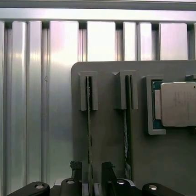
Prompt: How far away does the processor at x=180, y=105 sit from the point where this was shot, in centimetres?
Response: 18.0 centimetres

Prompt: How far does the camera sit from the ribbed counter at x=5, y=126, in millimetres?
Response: 182 millimetres

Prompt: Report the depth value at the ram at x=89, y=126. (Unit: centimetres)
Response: 16.4 centimetres

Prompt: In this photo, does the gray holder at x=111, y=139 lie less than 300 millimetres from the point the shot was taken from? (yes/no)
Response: yes

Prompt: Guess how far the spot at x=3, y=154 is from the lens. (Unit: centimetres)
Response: 18.0 centimetres

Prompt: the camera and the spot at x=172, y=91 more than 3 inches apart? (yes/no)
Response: yes

